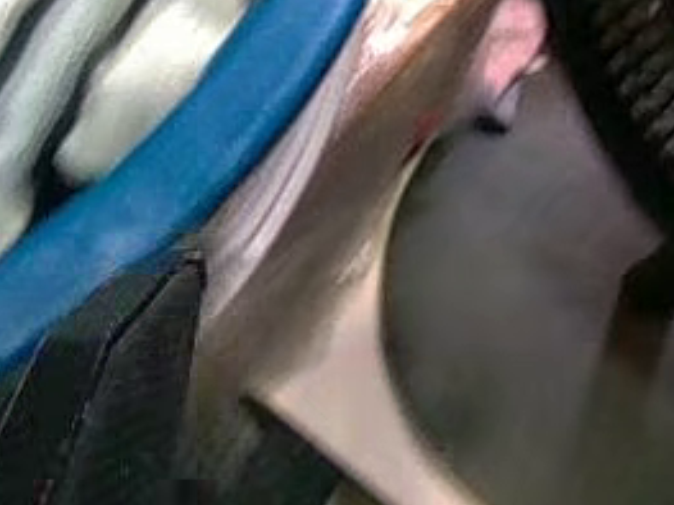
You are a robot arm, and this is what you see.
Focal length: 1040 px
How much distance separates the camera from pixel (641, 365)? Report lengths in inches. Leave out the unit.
25.6
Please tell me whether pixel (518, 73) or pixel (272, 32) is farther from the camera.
pixel (518, 73)
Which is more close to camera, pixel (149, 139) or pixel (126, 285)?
pixel (126, 285)
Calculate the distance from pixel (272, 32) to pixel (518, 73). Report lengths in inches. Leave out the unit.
22.5
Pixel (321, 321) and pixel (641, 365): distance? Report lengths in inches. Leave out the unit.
7.9
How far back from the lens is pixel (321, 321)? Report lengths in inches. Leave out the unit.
25.6
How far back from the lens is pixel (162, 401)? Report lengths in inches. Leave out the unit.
4.3
